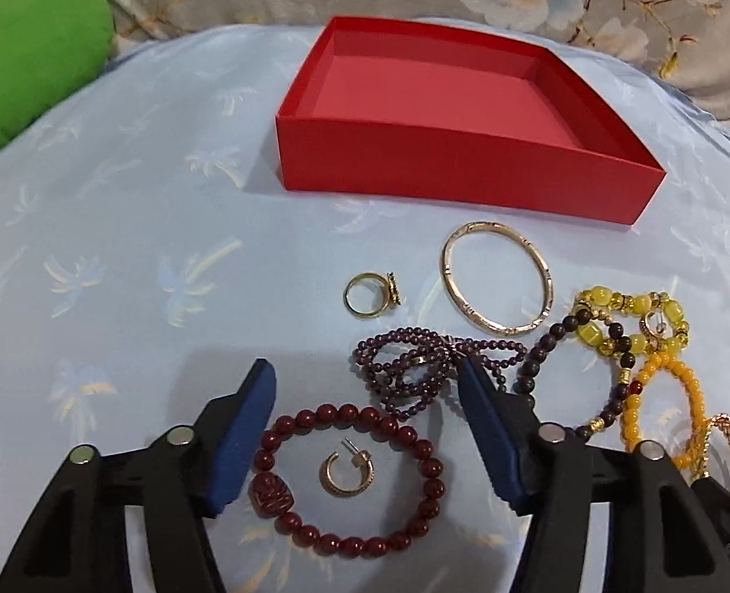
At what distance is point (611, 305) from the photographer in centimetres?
16.0

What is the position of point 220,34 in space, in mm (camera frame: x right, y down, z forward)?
(-177, -311, 330)

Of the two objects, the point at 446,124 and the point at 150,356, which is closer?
the point at 150,356

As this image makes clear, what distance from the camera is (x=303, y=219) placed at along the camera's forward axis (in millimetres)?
181

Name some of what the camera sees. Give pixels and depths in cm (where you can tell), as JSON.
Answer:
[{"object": "green cushion", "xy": [9, 72]}, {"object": "purple bead strand", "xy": [424, 368]}, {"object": "dark red bead bracelet", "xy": [347, 481]}, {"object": "empty red box", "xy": [453, 119], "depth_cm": 25.6}]

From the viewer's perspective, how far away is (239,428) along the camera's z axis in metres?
0.084

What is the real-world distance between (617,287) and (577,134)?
0.567 feet

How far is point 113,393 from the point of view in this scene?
122 mm

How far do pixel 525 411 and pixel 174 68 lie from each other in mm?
421

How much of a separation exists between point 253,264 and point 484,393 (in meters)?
0.117

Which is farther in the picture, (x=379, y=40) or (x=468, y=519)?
(x=379, y=40)

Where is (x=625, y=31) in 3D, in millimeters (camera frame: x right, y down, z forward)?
(438, -426, 363)

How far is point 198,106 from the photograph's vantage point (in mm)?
248

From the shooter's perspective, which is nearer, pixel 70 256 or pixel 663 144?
pixel 70 256

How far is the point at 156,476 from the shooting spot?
6.0 cm

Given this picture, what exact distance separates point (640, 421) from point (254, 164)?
0.827 ft

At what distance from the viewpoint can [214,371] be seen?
0.439 ft

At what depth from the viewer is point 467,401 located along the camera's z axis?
109 mm
